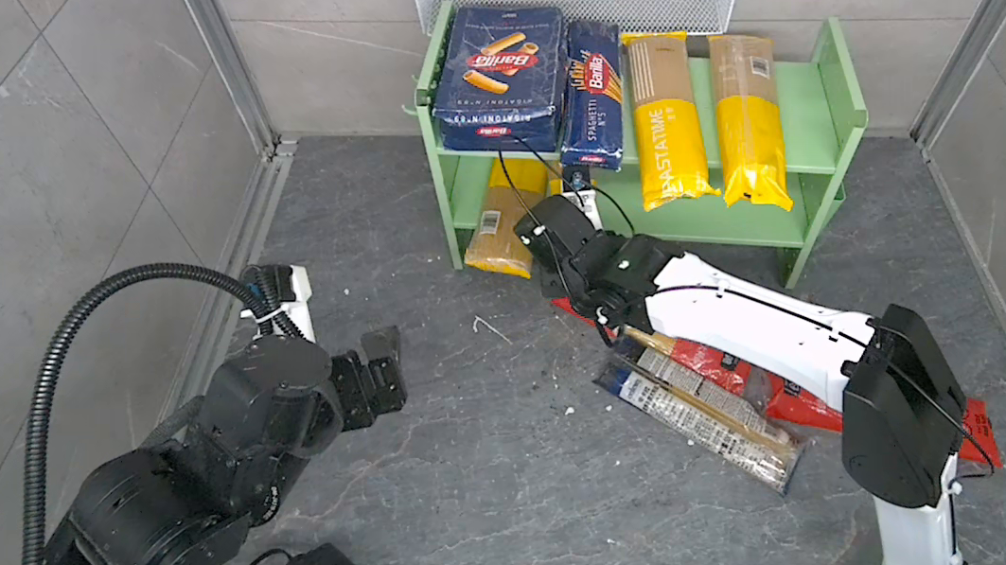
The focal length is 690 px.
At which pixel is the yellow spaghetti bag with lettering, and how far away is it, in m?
(674, 161), 0.787 m
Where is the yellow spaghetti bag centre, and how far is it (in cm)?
(753, 148), 80.0 cm
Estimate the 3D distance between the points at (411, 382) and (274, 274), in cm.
45.0
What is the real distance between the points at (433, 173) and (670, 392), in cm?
41.5
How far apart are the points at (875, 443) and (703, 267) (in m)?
0.189
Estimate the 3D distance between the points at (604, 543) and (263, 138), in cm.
88.9
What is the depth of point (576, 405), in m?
0.920
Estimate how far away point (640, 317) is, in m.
0.621
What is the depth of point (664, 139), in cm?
80.0
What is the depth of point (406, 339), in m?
0.974
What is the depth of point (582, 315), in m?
0.647
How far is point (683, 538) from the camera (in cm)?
81.3
